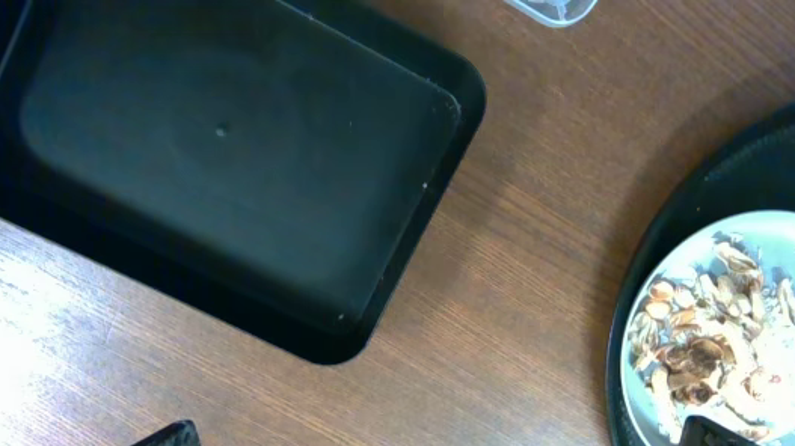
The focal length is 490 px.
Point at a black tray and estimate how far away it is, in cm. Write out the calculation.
Pixel: (221, 140)
Endpoints: (16, 33), (426, 225)
Size in pixels = sqrt((426 - 16)^2 + (225 - 33)^2) = 453 px
True size: about 25.7 cm
Depth = focal length * true size / size in pixels = 490 * 25.7 / 453 = 27.8 cm
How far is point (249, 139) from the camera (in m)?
0.293
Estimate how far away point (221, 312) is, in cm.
28.2
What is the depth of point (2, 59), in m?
0.275
